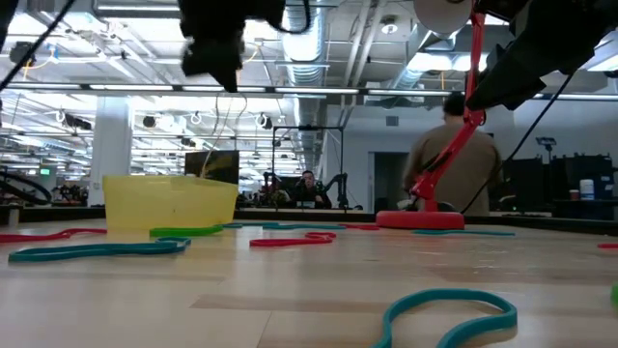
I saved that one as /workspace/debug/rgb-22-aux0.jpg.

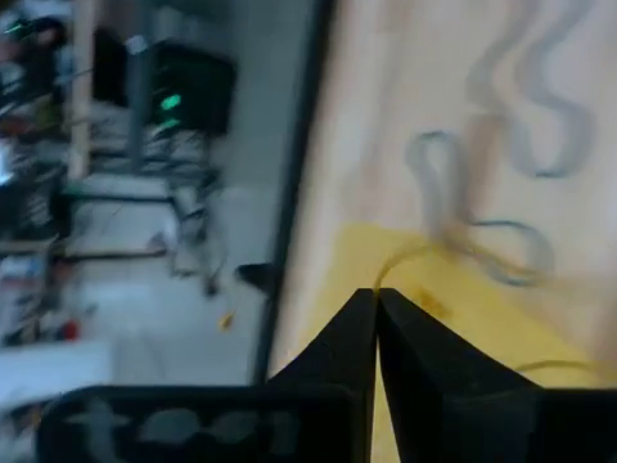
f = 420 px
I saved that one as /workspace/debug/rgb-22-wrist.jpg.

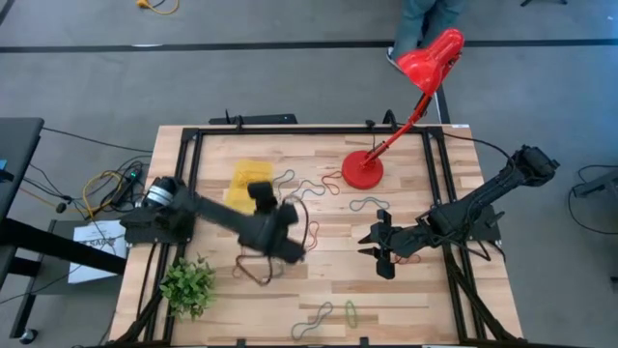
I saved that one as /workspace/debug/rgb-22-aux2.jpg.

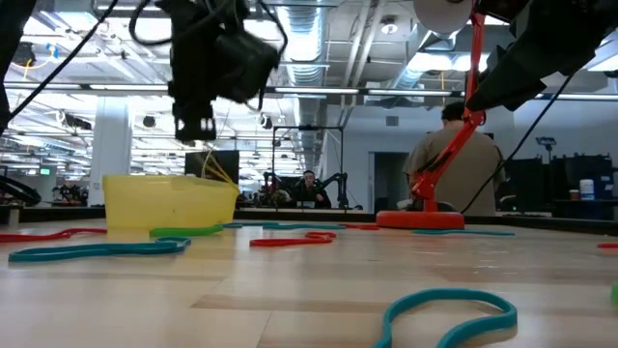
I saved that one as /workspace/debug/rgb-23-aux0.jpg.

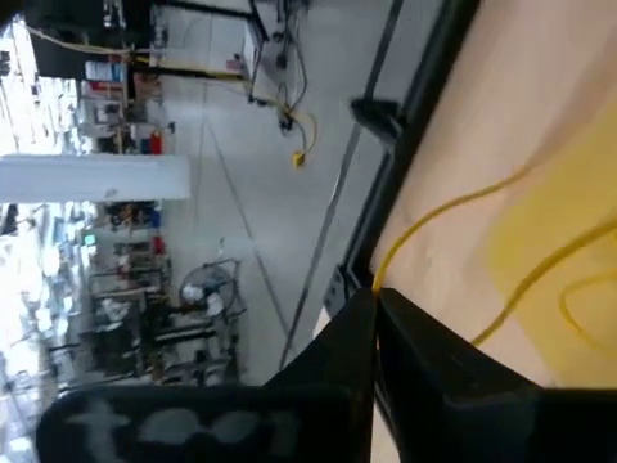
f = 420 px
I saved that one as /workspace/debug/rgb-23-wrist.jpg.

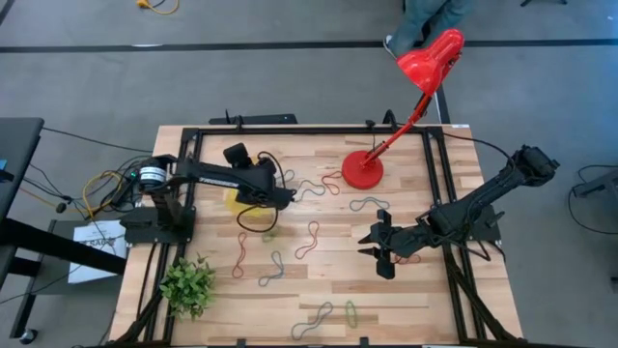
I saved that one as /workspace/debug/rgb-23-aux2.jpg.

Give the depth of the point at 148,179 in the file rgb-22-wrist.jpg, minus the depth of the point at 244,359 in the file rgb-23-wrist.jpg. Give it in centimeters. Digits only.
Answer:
-132.9
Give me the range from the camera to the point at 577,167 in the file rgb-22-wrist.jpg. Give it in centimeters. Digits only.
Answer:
22.1
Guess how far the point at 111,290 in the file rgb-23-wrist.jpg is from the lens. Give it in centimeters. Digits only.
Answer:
460.0
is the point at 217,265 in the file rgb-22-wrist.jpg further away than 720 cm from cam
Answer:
No.
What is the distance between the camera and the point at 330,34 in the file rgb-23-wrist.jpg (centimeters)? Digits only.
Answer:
223.4
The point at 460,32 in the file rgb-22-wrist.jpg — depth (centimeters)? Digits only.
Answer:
28.8
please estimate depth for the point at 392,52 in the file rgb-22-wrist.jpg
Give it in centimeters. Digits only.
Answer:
34.6
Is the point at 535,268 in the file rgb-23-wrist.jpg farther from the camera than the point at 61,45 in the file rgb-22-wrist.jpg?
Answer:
No.
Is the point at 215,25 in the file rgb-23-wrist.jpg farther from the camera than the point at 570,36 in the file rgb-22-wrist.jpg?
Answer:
Yes.
